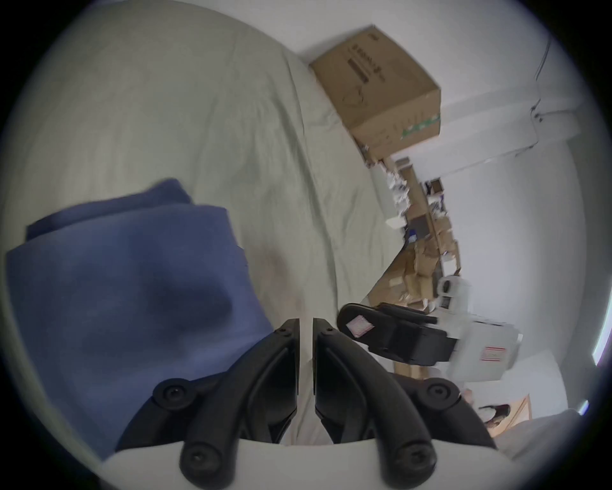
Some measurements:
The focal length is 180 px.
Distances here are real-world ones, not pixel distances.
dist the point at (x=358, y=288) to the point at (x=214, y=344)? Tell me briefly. Best guess: 320 mm.
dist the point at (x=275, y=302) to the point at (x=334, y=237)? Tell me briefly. Best guess: 186 mm.
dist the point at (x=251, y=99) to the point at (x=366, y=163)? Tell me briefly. Best guess: 657 mm.
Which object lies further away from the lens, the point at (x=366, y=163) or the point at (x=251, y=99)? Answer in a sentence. I'd go with the point at (x=366, y=163).
